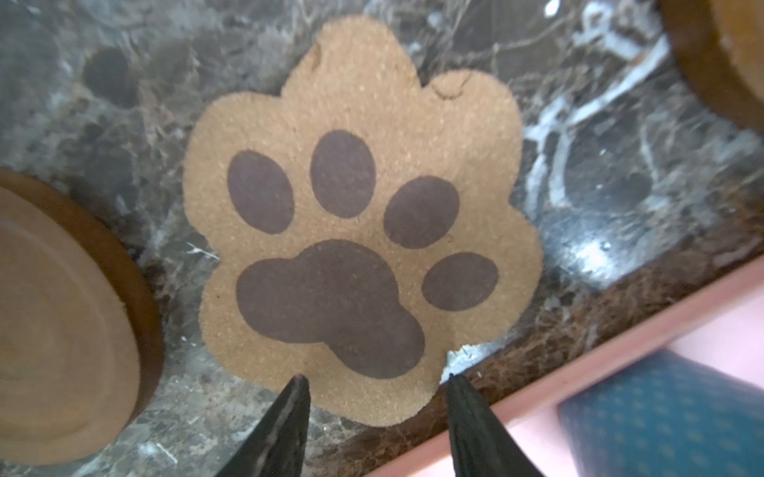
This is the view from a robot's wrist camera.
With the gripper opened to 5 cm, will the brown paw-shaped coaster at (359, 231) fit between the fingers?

Nope

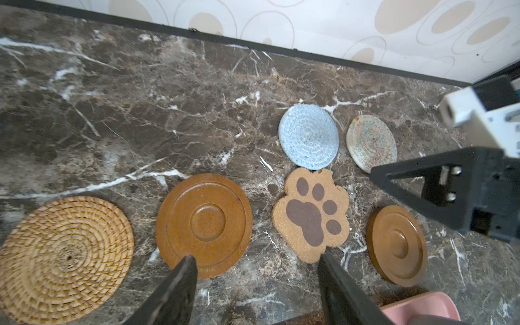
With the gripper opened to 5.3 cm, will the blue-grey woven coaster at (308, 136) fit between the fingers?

Nope

